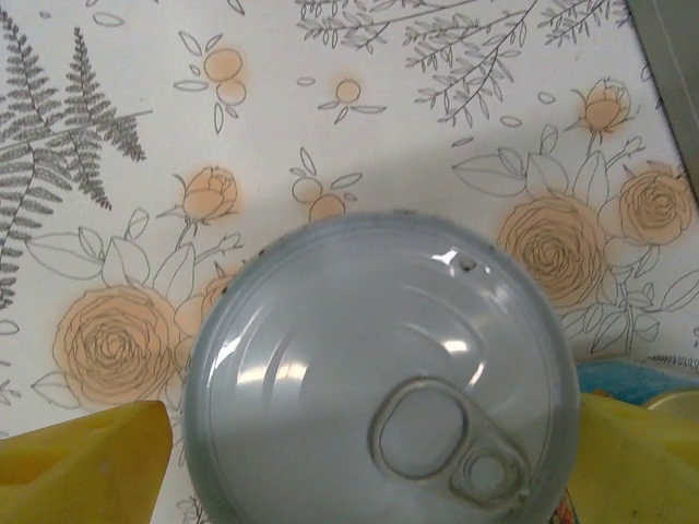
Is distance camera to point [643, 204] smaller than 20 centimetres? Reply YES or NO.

YES

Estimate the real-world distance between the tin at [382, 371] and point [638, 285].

~11.7 centimetres

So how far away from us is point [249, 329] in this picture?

~7.8 centimetres

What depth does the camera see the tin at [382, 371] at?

~7.7 centimetres

